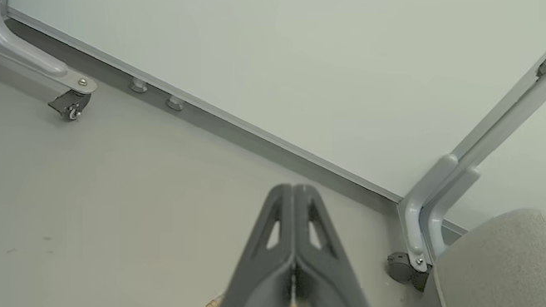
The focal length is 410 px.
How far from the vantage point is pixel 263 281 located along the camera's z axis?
0.07m

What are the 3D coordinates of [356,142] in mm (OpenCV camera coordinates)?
(187, -24, 901)

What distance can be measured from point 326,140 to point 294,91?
13.6 cm

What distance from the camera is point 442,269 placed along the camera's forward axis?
28.78 inches

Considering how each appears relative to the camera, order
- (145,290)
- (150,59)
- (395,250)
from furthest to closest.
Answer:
(395,250)
(150,59)
(145,290)

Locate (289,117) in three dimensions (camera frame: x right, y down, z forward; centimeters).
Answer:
(3.7, -7.6, 87.8)

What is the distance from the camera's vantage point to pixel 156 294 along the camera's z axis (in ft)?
1.93

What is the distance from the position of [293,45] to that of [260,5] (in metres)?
0.10

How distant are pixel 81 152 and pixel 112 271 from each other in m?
0.24

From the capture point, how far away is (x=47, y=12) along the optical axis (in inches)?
31.14

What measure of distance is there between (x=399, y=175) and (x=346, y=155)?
0.443 ft

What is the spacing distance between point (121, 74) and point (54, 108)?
0.810ft

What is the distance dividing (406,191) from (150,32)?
2.182 ft

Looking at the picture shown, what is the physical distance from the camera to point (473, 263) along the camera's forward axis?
2.212 ft

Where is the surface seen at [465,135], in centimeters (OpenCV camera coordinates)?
(41.4, -3.9, 86.7)

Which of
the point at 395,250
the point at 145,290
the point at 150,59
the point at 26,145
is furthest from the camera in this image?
the point at 395,250

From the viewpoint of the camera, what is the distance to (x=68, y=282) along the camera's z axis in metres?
0.55

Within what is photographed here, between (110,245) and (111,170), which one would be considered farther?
(111,170)

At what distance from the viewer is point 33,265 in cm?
54.1

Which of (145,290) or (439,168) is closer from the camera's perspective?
(145,290)

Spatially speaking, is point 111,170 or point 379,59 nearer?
point 111,170

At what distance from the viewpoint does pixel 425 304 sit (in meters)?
0.75

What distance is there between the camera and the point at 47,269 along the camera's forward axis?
1.785ft
